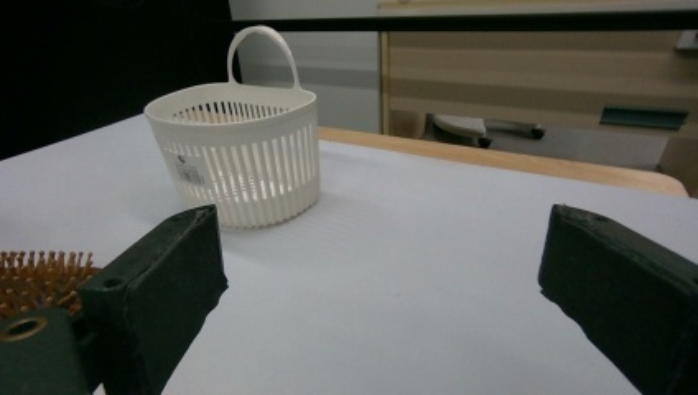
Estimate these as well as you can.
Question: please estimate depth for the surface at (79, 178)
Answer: 43.4 cm

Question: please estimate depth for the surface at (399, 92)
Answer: 150.8 cm

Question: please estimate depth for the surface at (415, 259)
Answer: 27.1 cm

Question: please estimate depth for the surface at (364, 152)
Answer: 45.0 cm

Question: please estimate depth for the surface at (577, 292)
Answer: 8.2 cm

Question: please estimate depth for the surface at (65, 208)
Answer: 37.2 cm

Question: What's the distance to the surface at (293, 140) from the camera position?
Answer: 29.4 cm

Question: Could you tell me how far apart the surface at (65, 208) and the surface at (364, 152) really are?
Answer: 33.4 cm

